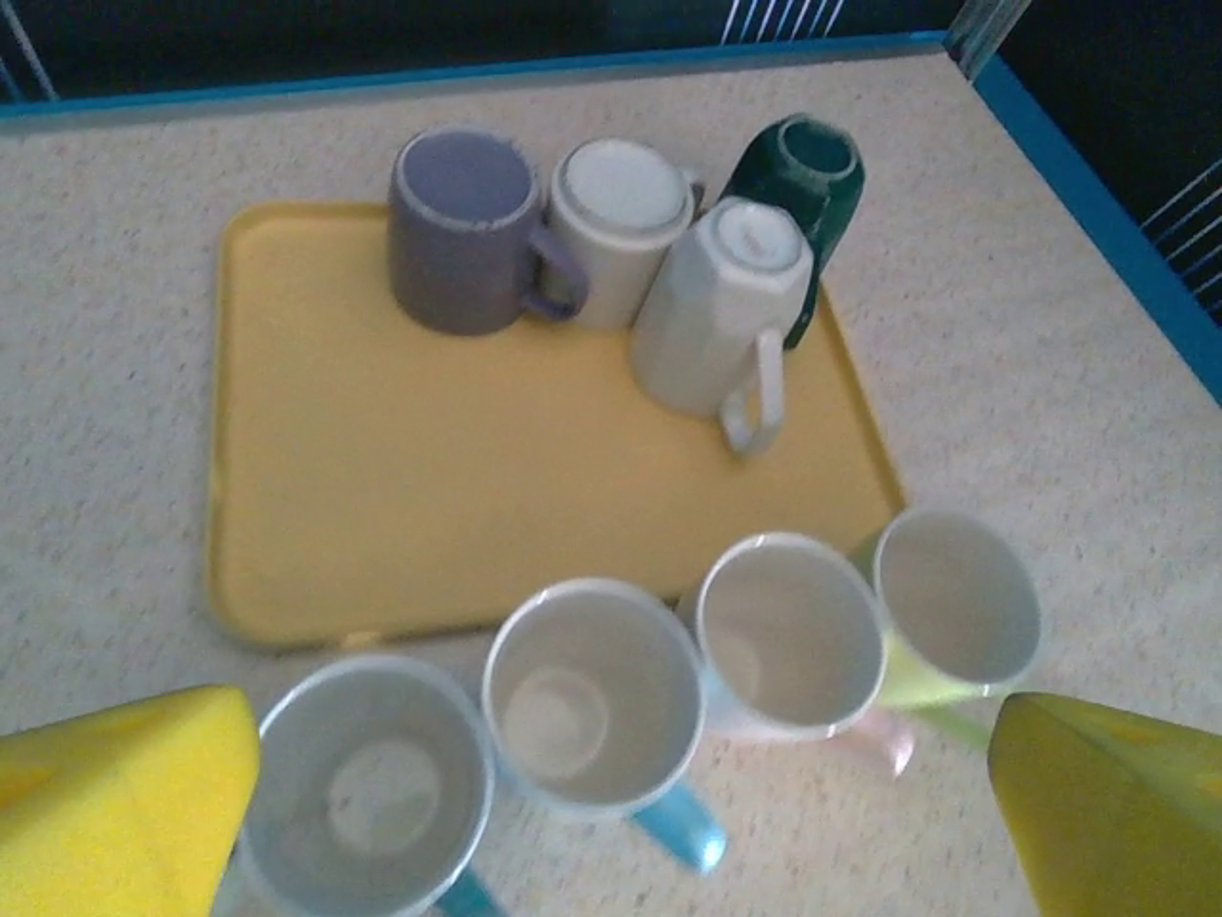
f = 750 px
Q1. Can you estimate how wide the purple mug at <472, 239> actually is?
A1. 85 millimetres

Q2. Along the viewing direction, how far away is the purple mug at <472, 239>?
A2. 373 millimetres

Q3. how far away is the purple mug at <472, 239> from the yellow tray at <413, 476>
A3. 127 millimetres

